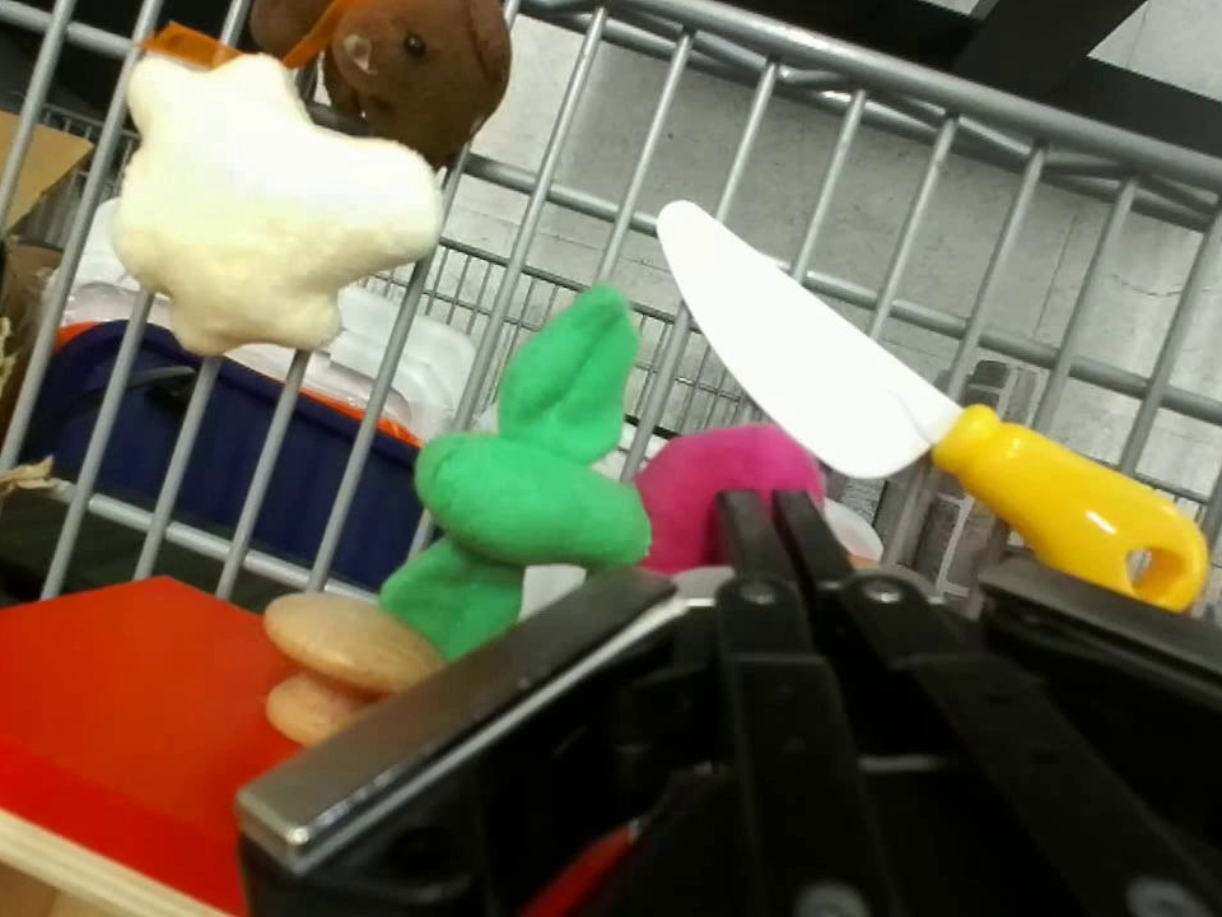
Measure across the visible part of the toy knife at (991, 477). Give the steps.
True size ≈ 12.2 cm
Endpoints: (676, 281), (1192, 603)
Apparent size = √((1192 − 676)² + (603 − 281)²) = 608 px
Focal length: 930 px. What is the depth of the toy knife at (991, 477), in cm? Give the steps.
Depth = focal length × true size / apparent size = 930 × 12.2 / 608 = 18.7 cm
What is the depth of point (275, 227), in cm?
18.8
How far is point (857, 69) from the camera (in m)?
0.199
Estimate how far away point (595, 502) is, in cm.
16.4
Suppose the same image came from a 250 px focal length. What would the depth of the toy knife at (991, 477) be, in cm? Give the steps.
Depth = focal length × true size / apparent size = 250 × 12.2 / 608 = 5.0 cm
